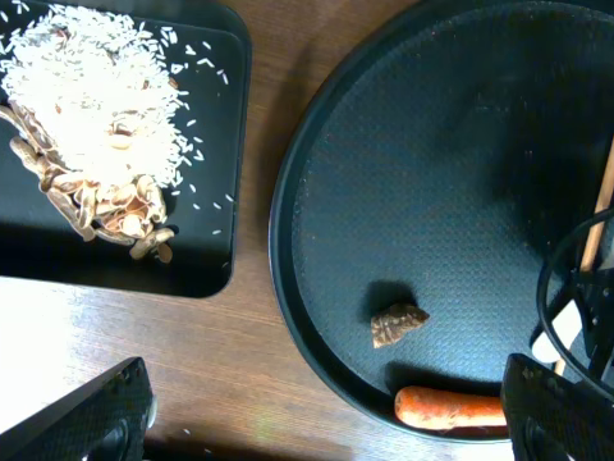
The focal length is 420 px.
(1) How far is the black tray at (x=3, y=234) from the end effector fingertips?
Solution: 32.4 cm
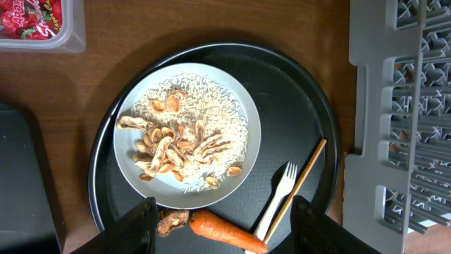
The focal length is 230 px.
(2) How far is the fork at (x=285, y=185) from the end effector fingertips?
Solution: 28.2 cm
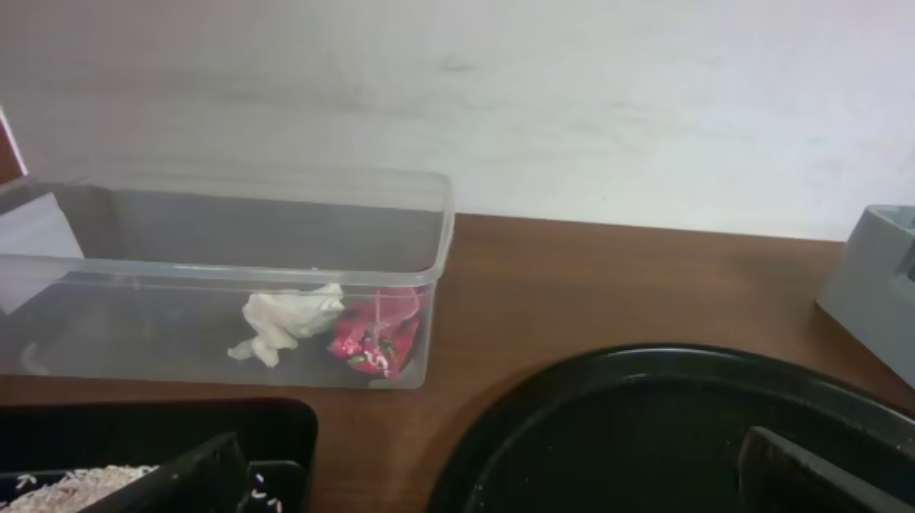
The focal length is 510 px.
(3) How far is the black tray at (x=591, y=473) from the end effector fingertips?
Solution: 22.6 cm
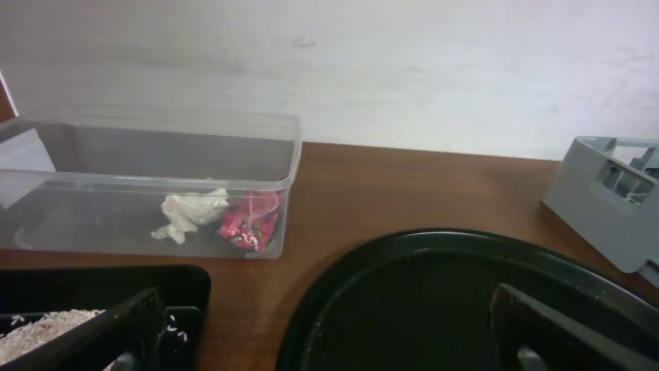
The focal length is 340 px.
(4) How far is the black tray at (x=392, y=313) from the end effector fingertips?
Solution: 22.5 cm
